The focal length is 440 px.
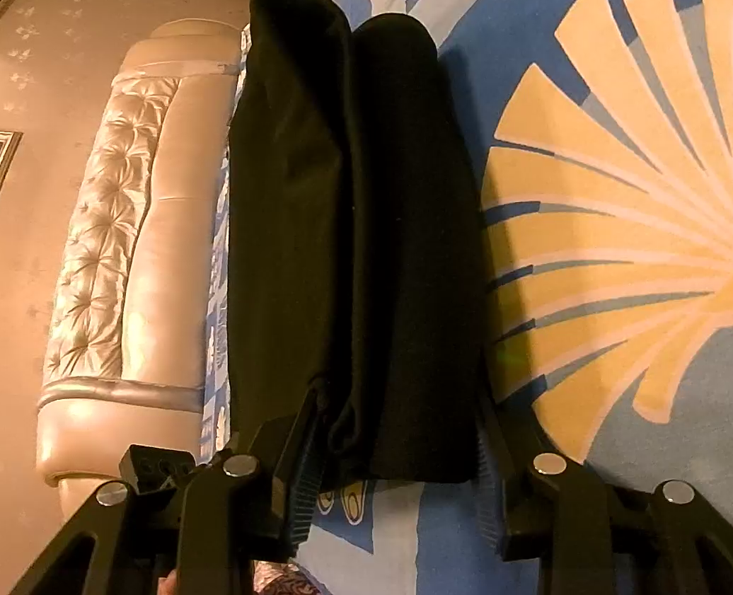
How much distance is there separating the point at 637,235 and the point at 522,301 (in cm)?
4.0

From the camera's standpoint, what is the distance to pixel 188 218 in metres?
1.337

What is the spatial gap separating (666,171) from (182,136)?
5.429 ft

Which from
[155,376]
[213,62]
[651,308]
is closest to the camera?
[651,308]

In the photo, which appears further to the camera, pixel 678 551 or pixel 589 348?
pixel 589 348

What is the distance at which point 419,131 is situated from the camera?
12.7 centimetres

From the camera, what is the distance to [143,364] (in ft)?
3.790

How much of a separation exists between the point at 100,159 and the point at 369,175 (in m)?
1.713

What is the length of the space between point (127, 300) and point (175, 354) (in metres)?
0.250

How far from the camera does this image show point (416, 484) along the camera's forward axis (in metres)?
0.154

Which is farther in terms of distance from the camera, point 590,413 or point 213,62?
point 213,62

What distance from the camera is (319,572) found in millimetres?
248

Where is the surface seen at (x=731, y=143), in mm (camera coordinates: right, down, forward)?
(69, -28, 57)

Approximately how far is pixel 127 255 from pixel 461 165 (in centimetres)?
141.8

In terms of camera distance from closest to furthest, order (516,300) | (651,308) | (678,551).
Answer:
(678,551) < (651,308) < (516,300)

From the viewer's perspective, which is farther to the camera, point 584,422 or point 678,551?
point 584,422

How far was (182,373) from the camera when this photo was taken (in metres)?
1.173

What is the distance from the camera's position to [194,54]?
1.536m

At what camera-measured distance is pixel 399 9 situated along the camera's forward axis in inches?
8.34

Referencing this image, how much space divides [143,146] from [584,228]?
5.556ft

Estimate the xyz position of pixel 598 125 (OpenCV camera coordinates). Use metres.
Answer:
(0.056, -0.041, 0.089)

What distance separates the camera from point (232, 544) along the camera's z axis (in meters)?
0.059

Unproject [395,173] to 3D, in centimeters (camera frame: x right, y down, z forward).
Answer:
(0.8, -3.6, 12.4)
